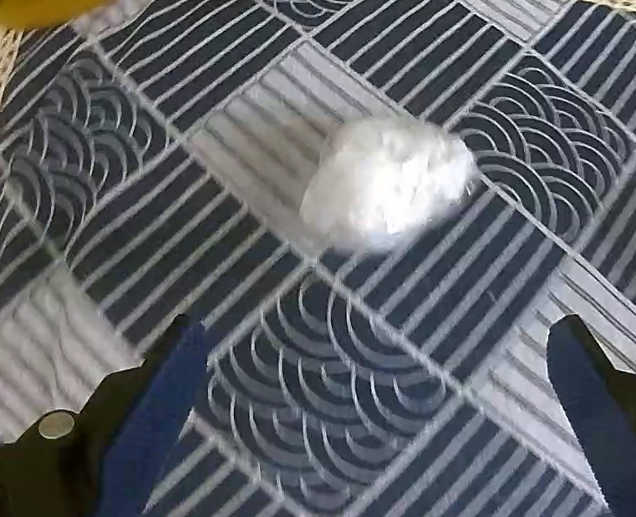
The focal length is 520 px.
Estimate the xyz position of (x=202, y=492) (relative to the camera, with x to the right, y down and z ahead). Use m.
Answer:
(-0.044, 0.086, 0.173)

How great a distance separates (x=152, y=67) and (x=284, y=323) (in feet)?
0.422

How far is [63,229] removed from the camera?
0.638 feet

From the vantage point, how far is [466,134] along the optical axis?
208 mm

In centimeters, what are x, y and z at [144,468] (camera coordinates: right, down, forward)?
(-3.2, 3.9, 8.6)

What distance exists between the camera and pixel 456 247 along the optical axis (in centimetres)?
19.6

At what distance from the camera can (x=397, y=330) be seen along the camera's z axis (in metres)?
0.188

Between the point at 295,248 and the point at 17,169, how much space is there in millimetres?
131

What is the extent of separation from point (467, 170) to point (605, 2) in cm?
16.8

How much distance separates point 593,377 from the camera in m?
0.089

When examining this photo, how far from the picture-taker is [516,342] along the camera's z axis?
18.6 centimetres

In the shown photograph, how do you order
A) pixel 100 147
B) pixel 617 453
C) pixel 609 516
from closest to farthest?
pixel 617 453 → pixel 609 516 → pixel 100 147

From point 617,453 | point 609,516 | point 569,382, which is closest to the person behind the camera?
point 617,453

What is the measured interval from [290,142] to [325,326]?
7.5 cm

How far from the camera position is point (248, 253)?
195 millimetres

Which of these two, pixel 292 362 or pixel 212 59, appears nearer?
pixel 292 362

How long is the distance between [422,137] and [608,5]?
17.4 cm

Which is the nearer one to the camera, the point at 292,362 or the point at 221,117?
the point at 292,362

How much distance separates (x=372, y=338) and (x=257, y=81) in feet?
0.389

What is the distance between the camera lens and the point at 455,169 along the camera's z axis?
0.162 metres

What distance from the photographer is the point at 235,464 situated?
17.6 cm

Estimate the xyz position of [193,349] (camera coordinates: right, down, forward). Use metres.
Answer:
(-0.028, 0.021, 0.114)

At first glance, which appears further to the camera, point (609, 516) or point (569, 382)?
point (609, 516)
